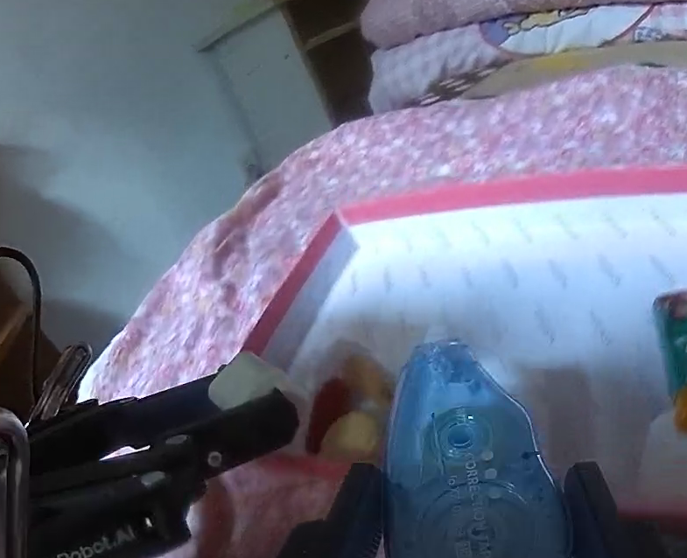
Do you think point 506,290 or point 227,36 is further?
point 227,36

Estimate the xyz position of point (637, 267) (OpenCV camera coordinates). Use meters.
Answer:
(0.141, -0.008, 0.234)

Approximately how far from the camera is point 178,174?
1571 mm

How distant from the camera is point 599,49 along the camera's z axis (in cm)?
66.4

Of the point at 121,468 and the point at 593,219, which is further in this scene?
the point at 593,219

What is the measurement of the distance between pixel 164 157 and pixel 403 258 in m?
1.380

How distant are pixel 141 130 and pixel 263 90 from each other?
0.387 metres

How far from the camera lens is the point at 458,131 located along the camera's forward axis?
49.8 centimetres

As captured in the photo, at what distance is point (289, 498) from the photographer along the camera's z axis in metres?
0.252

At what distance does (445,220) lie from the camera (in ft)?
1.073

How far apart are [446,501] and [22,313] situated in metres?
1.318

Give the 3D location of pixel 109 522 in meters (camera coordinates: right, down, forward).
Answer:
(-0.062, 0.057, 0.117)

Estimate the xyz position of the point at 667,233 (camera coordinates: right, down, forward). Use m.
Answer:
(0.162, -0.027, 0.238)

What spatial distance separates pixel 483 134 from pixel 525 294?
0.839 feet

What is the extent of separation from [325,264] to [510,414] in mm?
249

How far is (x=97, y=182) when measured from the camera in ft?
4.581

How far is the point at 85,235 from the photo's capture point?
4.523 ft

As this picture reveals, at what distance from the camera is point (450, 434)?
0.389 feet

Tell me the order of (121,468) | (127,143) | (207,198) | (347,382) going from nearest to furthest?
(121,468), (347,382), (127,143), (207,198)

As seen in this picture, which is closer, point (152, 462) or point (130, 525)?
point (130, 525)

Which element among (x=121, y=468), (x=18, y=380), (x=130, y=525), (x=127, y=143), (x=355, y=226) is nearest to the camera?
(x=130, y=525)

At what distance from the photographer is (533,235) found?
0.290 metres

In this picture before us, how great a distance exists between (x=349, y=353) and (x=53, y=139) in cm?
135.6
